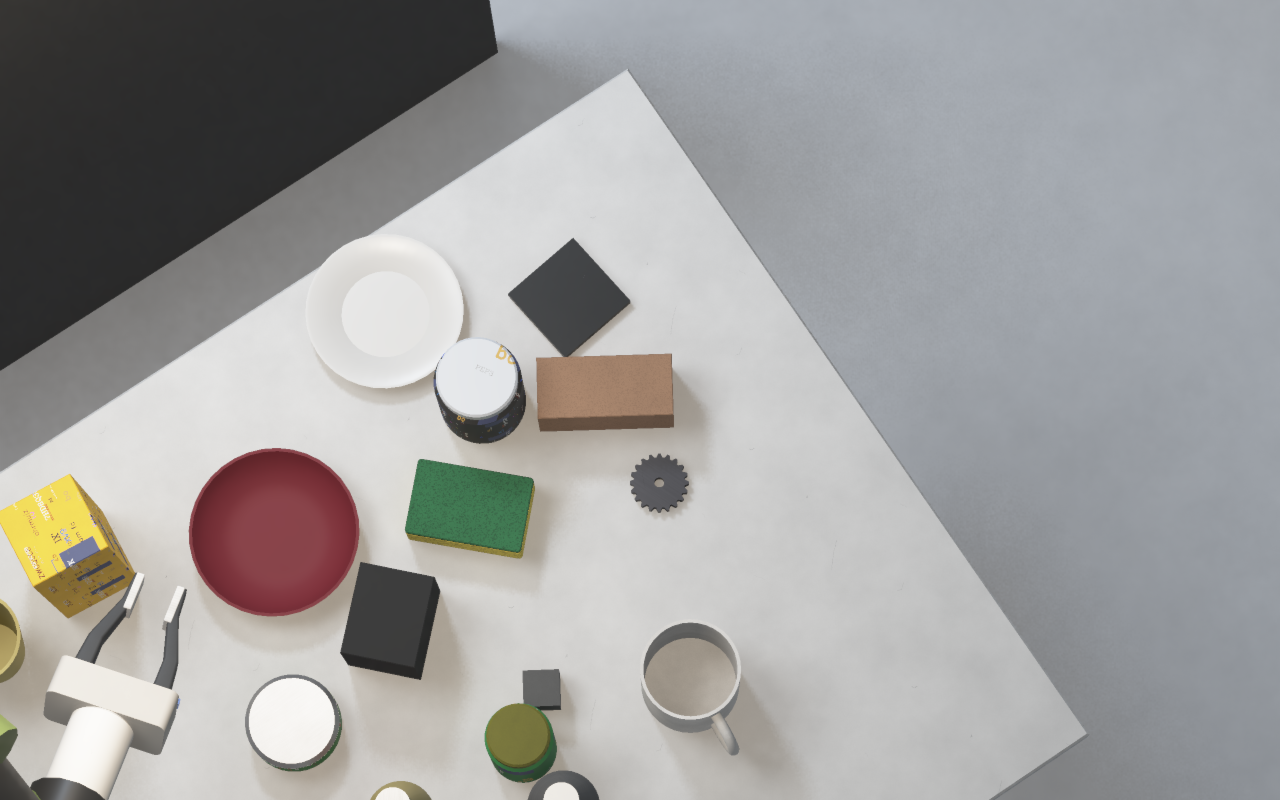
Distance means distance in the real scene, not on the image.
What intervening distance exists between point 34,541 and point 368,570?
0.300 meters

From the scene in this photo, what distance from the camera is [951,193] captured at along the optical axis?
170.55 inches

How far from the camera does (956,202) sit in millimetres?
4330

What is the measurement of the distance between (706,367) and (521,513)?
0.224m

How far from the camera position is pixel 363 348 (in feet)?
11.376

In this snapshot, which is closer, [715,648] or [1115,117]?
[715,648]

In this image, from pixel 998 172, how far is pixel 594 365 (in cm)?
106.4

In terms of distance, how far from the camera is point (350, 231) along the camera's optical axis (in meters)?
4.331

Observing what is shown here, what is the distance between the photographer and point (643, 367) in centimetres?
340.2

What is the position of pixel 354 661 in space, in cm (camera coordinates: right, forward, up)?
(-25.6, 337.2, -23.5)

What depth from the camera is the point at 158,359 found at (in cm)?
430.3

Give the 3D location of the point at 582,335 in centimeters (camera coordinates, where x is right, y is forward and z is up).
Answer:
(-5.3, 346.2, 5.9)

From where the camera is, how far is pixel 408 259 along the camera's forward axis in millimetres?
3477

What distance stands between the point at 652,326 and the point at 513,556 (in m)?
0.251

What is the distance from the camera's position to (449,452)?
345.1 cm

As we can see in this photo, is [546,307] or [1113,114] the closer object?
[546,307]
